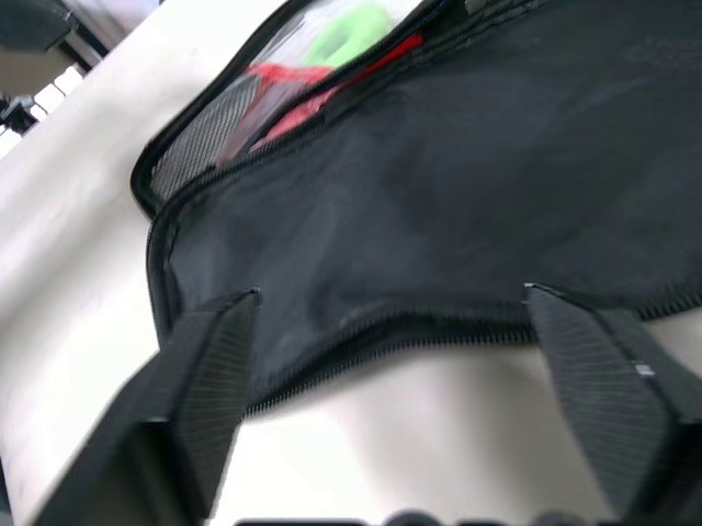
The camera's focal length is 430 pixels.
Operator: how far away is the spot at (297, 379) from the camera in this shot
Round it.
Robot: About 0.15 m.
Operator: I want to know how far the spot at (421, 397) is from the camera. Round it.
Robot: Around 0.14 m.
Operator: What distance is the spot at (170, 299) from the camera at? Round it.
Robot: Around 0.22 m.
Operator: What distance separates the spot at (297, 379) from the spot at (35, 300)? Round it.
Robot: The distance is about 0.24 m.
